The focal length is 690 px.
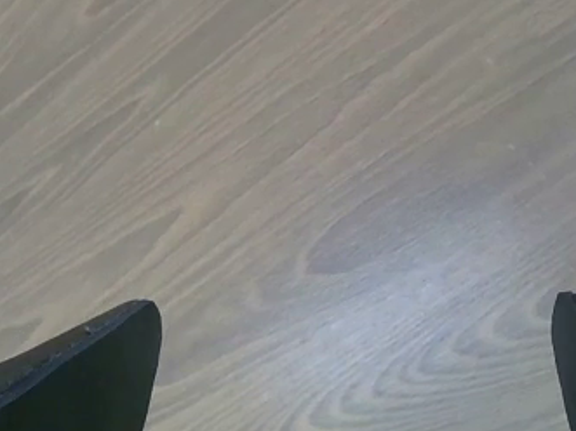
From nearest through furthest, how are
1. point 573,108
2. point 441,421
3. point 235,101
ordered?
point 573,108 → point 441,421 → point 235,101

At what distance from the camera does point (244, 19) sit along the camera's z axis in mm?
373

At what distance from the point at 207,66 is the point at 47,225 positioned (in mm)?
154

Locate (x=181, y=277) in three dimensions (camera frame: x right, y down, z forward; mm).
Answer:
(-58, 34, 391)

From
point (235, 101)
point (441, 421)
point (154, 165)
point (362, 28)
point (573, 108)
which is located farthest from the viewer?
point (154, 165)

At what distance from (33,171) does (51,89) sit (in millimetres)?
53

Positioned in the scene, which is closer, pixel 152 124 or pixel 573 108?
pixel 573 108

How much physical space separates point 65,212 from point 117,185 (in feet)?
0.157

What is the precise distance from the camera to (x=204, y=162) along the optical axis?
0.385m

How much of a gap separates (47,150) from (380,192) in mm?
236

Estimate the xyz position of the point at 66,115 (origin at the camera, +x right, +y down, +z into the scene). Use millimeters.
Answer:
(-136, -62, 448)

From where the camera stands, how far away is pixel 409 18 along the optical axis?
31.9 cm

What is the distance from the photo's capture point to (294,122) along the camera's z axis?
353 mm

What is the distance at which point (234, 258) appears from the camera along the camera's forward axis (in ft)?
1.218

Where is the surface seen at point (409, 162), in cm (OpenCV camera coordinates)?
(5.7, -2.5, 31.7)

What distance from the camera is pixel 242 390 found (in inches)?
14.39

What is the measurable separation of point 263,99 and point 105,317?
24.5 centimetres

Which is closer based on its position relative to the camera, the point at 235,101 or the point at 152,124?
the point at 235,101

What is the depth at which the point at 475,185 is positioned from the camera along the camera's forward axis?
298 mm

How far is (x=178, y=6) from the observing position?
399 millimetres

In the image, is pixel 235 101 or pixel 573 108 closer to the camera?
pixel 573 108

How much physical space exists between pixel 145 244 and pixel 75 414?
299mm

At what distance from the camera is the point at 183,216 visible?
0.392 meters
